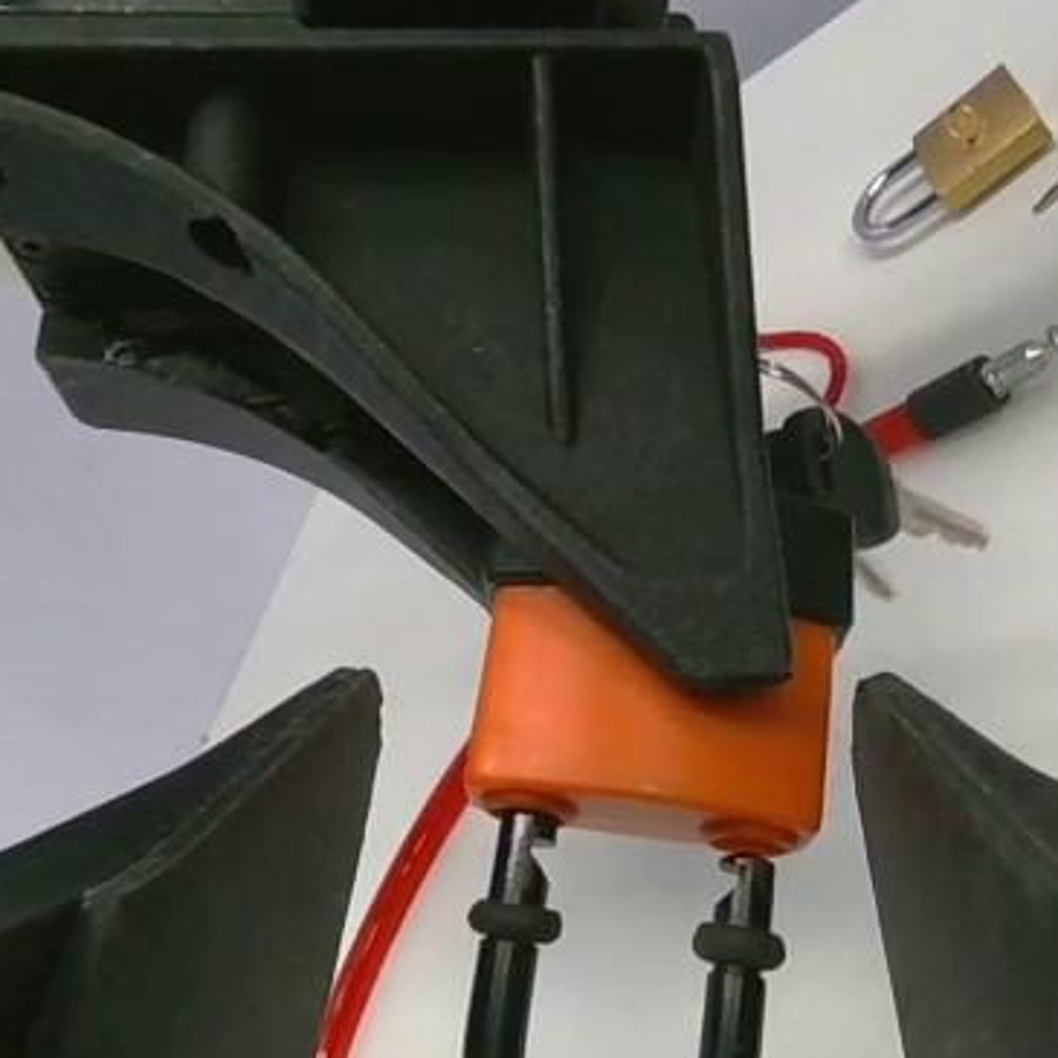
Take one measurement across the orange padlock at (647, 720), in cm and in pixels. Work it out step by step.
Real span ≈ 4.0 cm
Endpoints: (481, 698), (828, 745)
Span in the image = √((828 − 481)² + (745 − 698)²) = 350 px
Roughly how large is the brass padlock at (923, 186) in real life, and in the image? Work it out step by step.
Real span ≈ 7.0 cm
Endpoints: (862, 236), (1029, 102)
Span in the image = √((1029 − 862)² + (236 − 102)²) = 214 px
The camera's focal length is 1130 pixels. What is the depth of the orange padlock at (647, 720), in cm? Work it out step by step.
Depth = focal length × real span ÷ span in the image = 1130 × 4.0 ÷ 350 = 12.9 cm
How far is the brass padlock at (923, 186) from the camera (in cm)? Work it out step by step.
Depth = focal length × real span ÷ span in the image = 1130 × 7.0 ÷ 214 = 37.0 cm
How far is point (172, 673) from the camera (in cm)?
66.6
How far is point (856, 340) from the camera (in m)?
0.393
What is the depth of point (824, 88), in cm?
51.5
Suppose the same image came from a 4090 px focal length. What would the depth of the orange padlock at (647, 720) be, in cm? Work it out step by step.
Depth = focal length × real span ÷ span in the image = 4090 × 4.0 ÷ 350 = 46.7 cm
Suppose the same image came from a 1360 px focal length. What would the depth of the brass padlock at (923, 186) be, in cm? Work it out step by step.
Depth = focal length × real span ÷ span in the image = 1360 × 7.0 ÷ 214 = 44.5 cm
